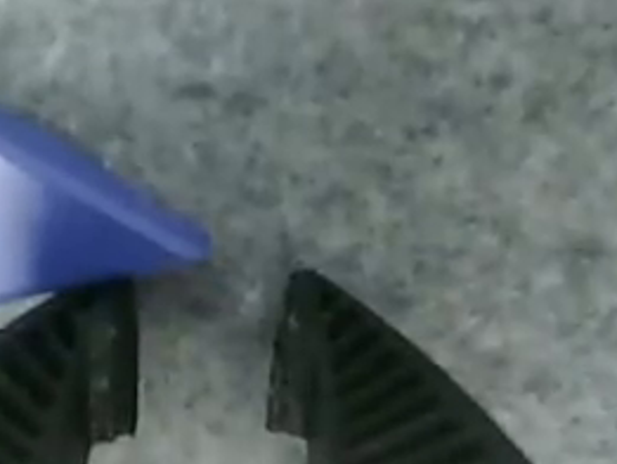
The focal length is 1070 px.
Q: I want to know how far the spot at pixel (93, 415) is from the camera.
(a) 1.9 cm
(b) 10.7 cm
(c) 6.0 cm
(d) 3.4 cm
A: b
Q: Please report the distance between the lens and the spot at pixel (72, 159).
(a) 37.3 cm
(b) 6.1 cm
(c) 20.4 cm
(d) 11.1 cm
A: d
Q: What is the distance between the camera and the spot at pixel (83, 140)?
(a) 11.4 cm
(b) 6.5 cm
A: a
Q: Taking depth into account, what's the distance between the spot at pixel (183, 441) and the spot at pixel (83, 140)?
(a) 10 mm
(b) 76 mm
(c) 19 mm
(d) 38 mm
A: d
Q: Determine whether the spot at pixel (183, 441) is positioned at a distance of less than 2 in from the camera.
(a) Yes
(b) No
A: b
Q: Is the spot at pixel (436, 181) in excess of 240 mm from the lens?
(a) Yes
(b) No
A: b
